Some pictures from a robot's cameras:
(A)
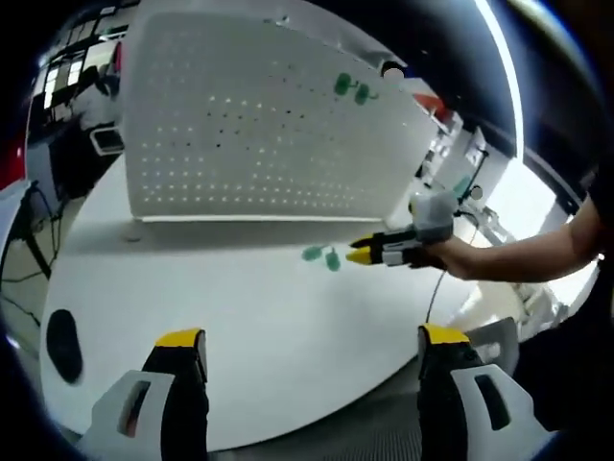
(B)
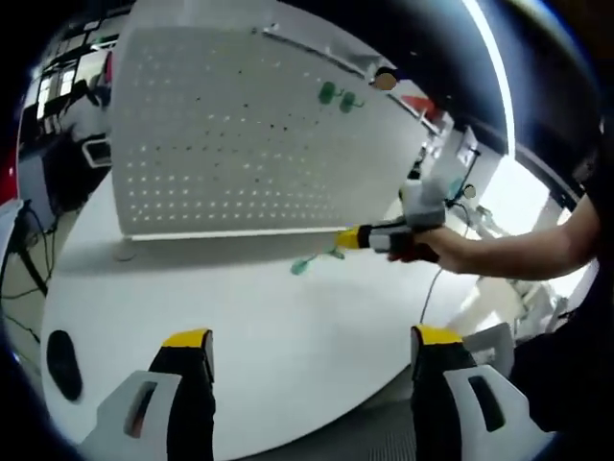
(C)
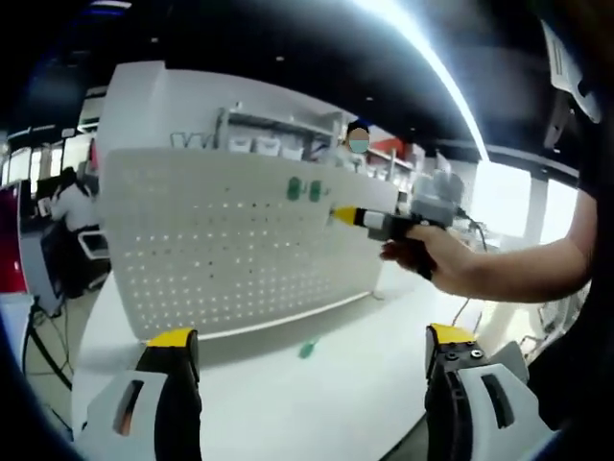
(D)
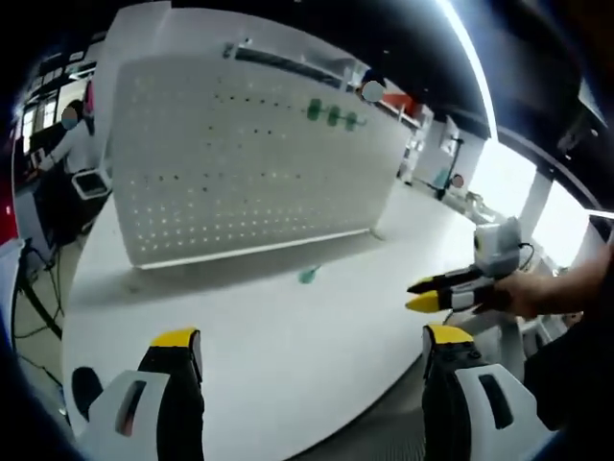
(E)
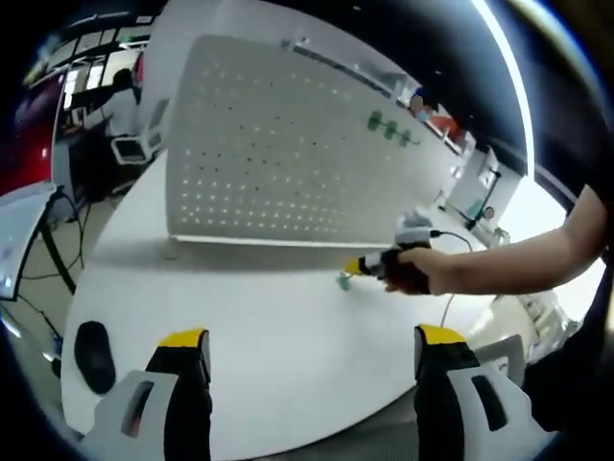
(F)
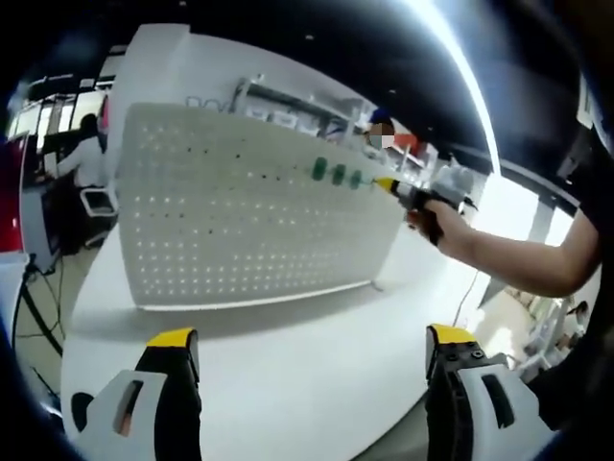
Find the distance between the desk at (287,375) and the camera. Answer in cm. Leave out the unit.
29.2
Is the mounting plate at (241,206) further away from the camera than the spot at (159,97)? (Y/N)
N
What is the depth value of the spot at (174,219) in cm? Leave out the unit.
27.1
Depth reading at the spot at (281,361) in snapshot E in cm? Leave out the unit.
24.3
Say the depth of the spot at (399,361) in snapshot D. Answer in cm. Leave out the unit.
28.1
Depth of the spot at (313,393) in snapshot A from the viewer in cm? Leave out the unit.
19.9
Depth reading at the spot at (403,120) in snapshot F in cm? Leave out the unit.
340.3
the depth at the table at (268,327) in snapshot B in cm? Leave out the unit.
27.8
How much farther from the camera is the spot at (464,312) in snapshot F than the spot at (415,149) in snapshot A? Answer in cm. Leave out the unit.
12.9
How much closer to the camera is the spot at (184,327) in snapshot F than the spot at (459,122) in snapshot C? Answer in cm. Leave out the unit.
237.4
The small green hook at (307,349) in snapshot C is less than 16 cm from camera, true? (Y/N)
N
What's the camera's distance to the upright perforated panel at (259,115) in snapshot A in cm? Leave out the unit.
28.2
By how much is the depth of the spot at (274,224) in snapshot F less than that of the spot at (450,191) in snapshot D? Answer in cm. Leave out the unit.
275.7
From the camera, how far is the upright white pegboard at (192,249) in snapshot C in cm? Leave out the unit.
30.4
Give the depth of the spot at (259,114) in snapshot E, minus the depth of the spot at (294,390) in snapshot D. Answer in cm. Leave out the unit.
5.3
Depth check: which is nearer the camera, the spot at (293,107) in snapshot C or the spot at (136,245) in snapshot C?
spot at (136,245) in snapshot C
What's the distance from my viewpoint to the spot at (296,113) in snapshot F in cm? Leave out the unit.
255.6
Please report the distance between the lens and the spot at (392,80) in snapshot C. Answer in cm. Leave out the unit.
209.8
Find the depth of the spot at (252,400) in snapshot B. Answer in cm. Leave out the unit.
18.1
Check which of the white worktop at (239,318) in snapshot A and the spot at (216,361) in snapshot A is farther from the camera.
white worktop at (239,318) in snapshot A
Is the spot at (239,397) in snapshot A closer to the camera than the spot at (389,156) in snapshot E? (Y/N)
Y
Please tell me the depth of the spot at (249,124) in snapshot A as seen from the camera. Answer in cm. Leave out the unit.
28.6
